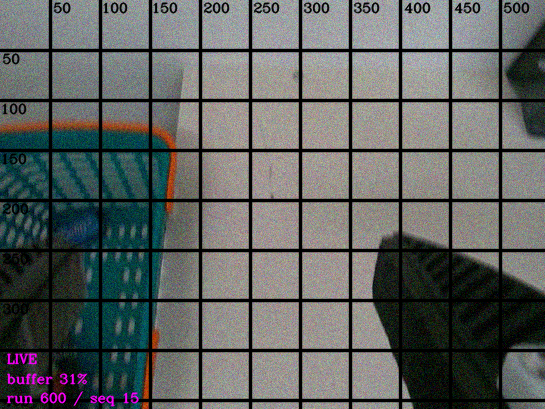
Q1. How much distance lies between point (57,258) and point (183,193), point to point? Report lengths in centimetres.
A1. 40.8 cm.

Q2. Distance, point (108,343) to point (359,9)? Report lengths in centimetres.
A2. 55.9 cm.

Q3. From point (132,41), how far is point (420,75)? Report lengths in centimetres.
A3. 42.1 cm.

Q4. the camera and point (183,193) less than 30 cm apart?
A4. No.

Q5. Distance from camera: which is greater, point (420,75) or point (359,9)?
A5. Point (420,75).

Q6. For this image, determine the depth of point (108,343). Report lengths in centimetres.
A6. 54.3 cm.

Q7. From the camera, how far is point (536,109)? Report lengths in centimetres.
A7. 54.9 cm.

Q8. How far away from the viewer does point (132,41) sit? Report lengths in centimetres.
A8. 55.3 cm.

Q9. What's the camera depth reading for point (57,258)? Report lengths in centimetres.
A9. 9.9 cm.

